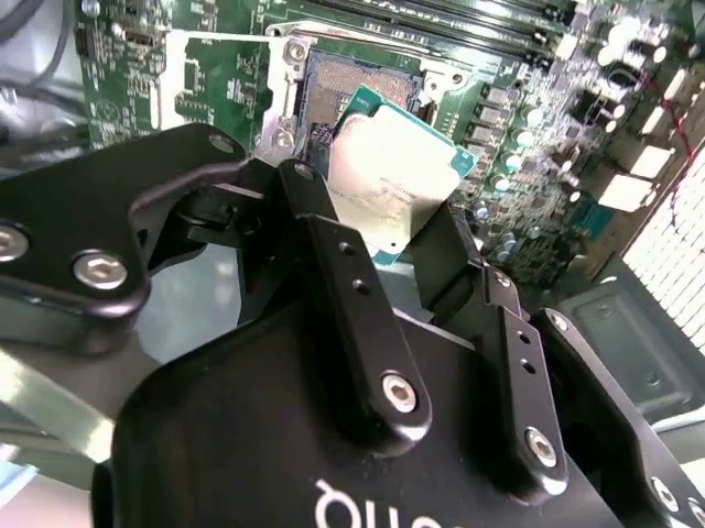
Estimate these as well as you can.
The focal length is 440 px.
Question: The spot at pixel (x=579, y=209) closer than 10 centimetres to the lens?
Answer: No

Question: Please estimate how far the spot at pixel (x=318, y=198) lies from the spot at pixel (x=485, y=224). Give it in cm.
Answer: ~17.6 centimetres

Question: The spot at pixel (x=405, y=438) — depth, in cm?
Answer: ~6.2 centimetres

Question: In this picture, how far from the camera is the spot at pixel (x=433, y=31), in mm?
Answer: ~212 millimetres

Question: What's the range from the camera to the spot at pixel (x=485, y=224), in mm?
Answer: ~262 millimetres

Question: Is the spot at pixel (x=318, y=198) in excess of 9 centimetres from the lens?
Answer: Yes

